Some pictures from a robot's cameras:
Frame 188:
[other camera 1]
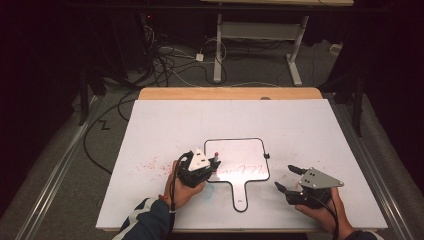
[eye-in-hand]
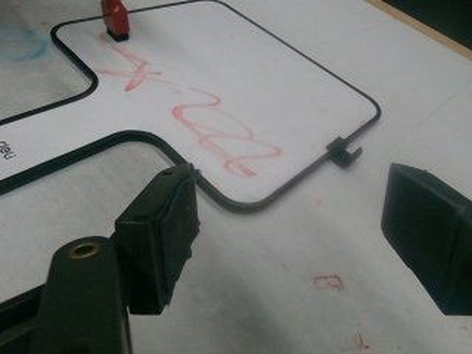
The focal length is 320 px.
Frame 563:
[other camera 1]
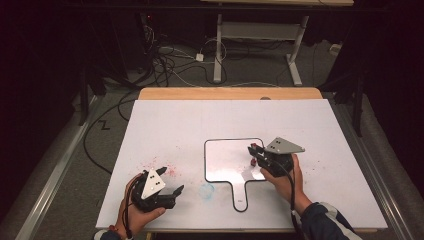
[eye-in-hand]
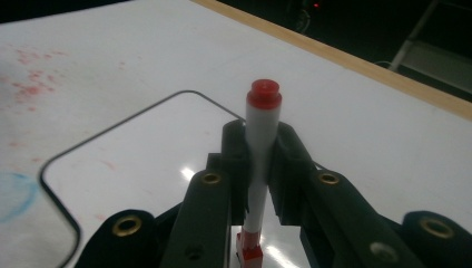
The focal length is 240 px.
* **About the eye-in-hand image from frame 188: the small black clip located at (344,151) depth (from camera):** 198mm
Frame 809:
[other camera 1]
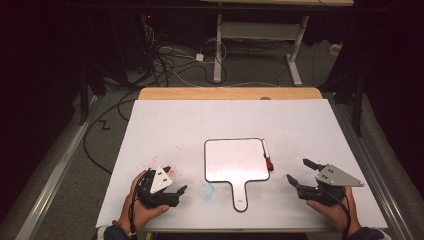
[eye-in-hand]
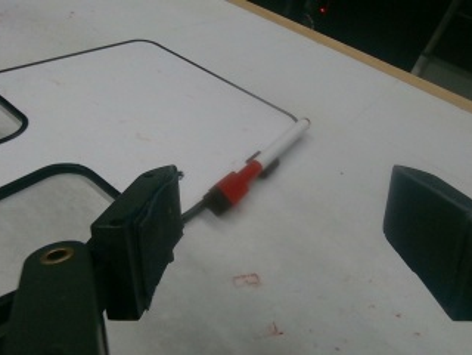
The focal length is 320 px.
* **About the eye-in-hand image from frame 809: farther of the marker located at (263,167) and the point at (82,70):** the point at (82,70)
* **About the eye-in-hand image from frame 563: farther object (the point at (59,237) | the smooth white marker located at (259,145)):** the point at (59,237)
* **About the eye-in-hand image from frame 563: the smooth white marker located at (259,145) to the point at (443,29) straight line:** 1581mm
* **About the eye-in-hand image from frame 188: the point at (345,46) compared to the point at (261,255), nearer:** the point at (261,255)
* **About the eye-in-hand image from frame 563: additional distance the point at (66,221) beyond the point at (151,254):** 100mm
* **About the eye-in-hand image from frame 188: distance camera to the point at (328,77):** 255mm
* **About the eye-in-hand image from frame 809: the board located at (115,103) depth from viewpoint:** 251mm
